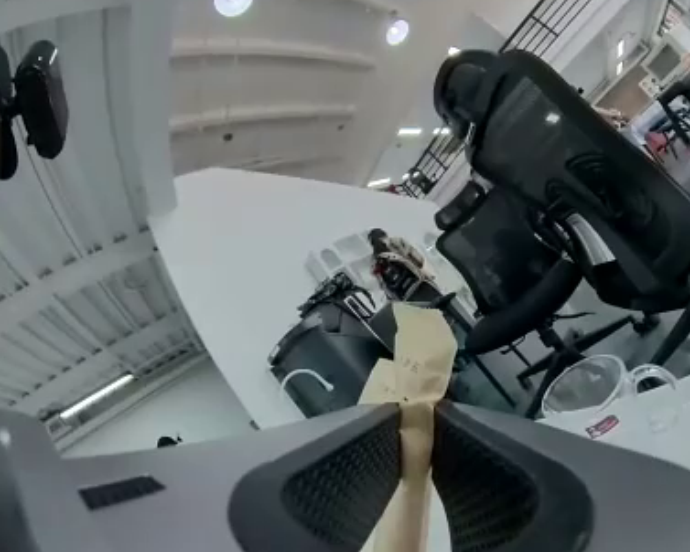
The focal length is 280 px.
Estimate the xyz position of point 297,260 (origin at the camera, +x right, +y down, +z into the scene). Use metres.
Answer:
(-0.497, -0.159, 2.944)

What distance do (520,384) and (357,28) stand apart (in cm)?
647.6

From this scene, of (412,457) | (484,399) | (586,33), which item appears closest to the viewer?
(412,457)

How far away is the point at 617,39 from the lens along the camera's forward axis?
8.227 feet

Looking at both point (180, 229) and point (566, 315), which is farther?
point (180, 229)

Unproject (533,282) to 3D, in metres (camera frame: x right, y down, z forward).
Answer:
(0.874, 0.036, 1.097)

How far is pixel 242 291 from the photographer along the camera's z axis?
218.7 cm

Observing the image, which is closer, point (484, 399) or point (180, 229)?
point (484, 399)

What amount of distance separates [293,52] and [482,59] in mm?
5505

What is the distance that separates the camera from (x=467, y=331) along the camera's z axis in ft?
3.725

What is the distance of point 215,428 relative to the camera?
372.3 cm

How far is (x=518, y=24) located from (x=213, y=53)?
544.0 centimetres

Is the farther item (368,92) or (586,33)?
(368,92)

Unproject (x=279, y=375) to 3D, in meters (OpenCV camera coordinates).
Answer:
(-0.415, 0.602, 1.686)

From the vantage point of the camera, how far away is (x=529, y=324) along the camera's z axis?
2.695 feet

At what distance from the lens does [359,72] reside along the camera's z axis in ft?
17.829

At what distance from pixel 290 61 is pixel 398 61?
227.5cm

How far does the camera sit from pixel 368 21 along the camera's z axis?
4.383 meters

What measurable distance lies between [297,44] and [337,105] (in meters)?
1.830

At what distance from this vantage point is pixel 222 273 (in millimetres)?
2237

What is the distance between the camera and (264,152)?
6.113m

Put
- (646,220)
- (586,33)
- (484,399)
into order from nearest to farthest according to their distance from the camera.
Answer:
(646,220) → (484,399) → (586,33)

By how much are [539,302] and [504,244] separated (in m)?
0.505
